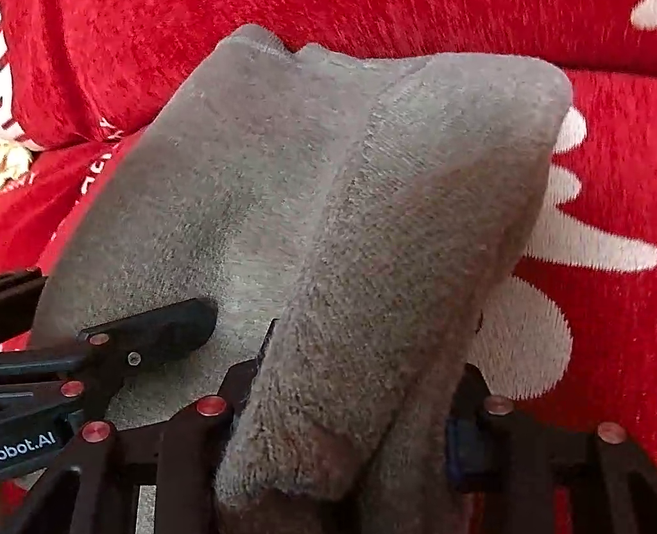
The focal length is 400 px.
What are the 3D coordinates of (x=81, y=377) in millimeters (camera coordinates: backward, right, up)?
(-97, -73, -34)

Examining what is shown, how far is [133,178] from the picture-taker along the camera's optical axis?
152 millimetres

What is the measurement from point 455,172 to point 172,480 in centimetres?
9.9

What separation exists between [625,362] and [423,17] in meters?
0.21

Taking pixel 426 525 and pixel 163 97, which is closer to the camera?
pixel 426 525

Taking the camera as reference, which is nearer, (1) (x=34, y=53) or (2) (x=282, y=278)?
(2) (x=282, y=278)

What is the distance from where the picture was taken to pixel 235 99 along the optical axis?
0.18 meters

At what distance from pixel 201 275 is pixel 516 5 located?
21.7 centimetres

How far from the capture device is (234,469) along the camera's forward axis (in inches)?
2.70

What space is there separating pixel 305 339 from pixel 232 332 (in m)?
0.06

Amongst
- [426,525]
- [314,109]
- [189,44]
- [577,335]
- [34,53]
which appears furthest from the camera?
[34,53]

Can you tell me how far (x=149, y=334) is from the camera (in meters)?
0.12

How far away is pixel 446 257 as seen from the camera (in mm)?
89

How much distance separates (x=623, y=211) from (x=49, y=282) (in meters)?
0.25

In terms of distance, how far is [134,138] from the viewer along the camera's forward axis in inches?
16.38

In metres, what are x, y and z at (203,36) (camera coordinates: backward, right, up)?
(-0.253, -0.098, 0.173)

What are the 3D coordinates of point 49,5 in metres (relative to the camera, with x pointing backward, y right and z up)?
(-0.271, -0.309, 0.267)

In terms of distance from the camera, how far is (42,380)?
0.306 ft

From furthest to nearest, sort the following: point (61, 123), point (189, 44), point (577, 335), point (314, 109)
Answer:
point (61, 123) → point (189, 44) → point (314, 109) → point (577, 335)

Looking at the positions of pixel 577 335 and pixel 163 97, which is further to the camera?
pixel 163 97

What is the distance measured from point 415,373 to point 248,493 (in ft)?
0.14

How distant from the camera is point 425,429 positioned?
0.254 feet

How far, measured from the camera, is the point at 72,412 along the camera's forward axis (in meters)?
0.08
